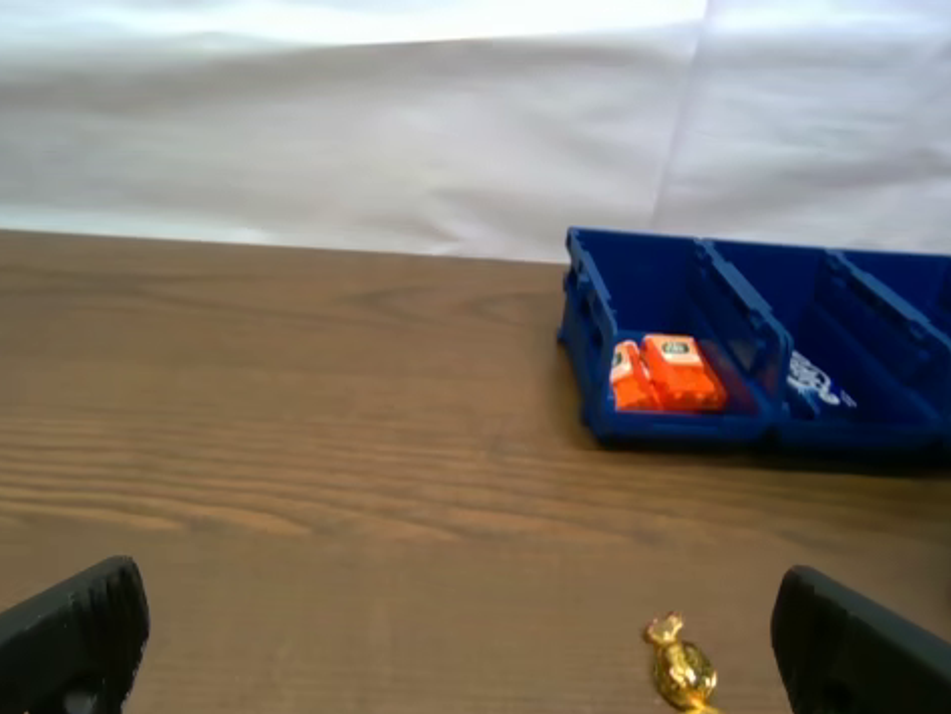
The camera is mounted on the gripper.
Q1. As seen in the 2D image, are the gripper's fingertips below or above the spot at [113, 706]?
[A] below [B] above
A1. [B]

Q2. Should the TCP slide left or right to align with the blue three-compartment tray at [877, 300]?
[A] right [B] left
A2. [A]

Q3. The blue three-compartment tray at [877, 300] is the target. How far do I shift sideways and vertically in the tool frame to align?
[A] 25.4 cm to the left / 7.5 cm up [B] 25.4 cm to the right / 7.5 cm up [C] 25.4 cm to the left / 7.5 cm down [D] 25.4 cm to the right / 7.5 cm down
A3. [D]

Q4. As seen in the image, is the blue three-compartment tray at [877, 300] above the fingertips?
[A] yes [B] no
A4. [A]

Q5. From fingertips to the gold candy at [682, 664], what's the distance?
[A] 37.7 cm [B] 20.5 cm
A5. [B]

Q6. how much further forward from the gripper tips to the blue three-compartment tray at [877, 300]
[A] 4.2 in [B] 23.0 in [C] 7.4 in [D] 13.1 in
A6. [D]

